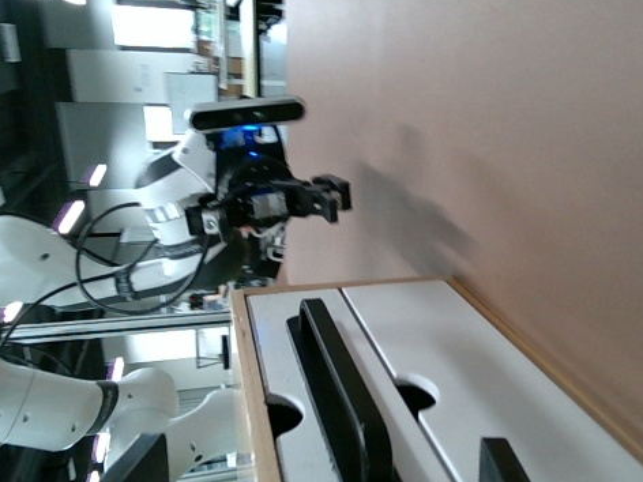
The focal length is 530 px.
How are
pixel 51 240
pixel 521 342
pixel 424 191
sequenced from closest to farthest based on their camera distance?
1. pixel 521 342
2. pixel 424 191
3. pixel 51 240

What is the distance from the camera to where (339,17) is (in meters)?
0.83

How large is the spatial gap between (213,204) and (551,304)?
14.32 inches

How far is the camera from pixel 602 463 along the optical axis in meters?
0.25

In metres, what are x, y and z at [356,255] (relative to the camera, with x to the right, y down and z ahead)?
(0.055, 0.022, 0.808)

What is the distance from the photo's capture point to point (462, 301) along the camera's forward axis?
0.42 metres

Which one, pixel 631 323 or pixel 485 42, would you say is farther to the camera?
pixel 485 42

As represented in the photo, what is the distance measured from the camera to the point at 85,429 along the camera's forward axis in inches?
32.81

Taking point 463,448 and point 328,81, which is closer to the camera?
point 463,448

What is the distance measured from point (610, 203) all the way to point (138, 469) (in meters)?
0.27

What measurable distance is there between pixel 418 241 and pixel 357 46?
1.093ft

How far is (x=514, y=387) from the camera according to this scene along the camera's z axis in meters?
0.31

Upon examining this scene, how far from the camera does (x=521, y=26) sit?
1.197 ft

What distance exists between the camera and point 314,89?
1048 mm

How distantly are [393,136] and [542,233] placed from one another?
1.017 ft

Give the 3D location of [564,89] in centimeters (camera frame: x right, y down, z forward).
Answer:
(15.3, -9.6, 32.1)

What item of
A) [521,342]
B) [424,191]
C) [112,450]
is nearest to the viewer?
[521,342]

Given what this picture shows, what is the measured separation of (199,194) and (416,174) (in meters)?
0.24

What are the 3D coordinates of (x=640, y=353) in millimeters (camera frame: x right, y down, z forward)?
(172, 60, 268)

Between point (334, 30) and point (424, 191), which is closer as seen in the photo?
point (424, 191)

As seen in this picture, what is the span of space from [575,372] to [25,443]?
0.79 metres

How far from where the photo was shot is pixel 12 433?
77.1 centimetres

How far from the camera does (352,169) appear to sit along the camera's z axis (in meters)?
0.80
